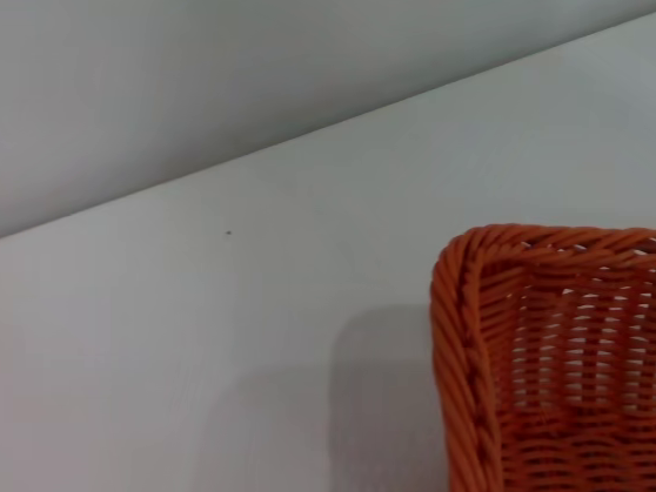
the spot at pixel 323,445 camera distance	309 mm
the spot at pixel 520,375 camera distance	318 mm
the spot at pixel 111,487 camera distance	296 mm
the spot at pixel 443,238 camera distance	382 mm
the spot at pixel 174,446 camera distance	306 mm
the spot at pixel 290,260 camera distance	371 mm
